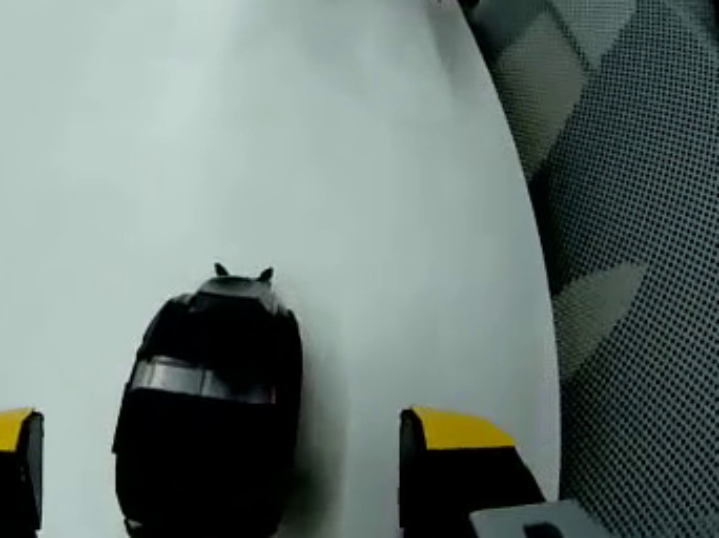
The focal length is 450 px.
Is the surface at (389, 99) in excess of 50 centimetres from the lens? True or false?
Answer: false
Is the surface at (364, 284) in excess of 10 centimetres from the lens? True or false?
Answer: true
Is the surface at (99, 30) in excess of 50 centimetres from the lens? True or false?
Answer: false
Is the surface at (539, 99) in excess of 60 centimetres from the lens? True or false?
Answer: false
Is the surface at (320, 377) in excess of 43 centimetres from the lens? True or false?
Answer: false
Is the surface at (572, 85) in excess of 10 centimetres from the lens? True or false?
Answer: true
